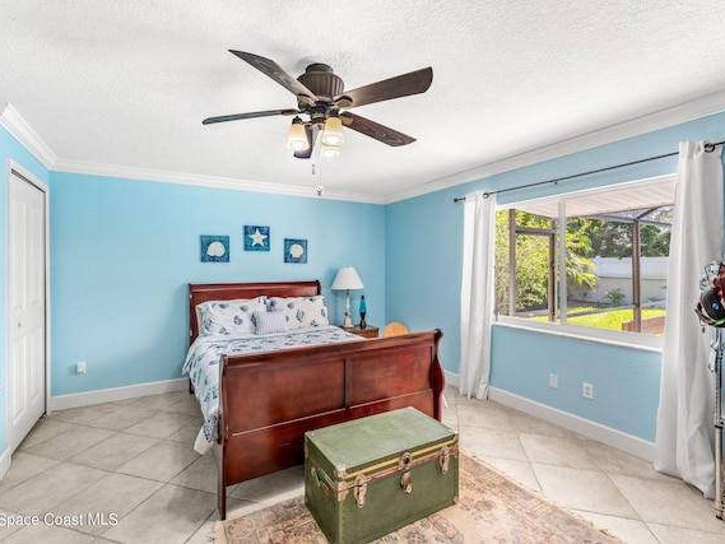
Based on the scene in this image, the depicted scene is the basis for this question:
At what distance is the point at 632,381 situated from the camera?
2.69 m

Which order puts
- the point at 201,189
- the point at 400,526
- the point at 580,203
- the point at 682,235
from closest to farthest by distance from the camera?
1. the point at 400,526
2. the point at 682,235
3. the point at 580,203
4. the point at 201,189

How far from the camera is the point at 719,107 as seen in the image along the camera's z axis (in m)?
2.25

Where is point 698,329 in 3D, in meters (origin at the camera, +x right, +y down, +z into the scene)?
(2.10, 0.36, 2.29)

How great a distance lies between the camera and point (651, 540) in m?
1.83

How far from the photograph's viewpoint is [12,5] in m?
1.39

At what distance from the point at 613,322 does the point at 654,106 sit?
160cm

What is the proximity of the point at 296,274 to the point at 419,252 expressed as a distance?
1.65 metres

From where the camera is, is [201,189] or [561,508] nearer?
[561,508]

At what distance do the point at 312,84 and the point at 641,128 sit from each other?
7.86ft

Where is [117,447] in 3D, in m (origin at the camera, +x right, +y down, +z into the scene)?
(-1.89, 1.35, 2.67)

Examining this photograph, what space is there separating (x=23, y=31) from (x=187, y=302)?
2.83 meters

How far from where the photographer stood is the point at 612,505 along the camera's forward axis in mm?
2101

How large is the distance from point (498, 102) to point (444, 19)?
37.1 inches

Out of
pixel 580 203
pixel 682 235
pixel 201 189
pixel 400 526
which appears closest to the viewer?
pixel 400 526

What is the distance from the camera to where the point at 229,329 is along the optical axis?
3614 millimetres

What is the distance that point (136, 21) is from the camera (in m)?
1.49

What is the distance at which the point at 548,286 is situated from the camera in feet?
11.1

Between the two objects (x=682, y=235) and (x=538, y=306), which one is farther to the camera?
(x=538, y=306)

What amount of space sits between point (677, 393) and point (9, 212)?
470cm

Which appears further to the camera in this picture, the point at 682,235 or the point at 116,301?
the point at 116,301

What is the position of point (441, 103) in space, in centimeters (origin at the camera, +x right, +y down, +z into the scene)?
(50, -108, 230)

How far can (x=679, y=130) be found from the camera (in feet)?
8.02
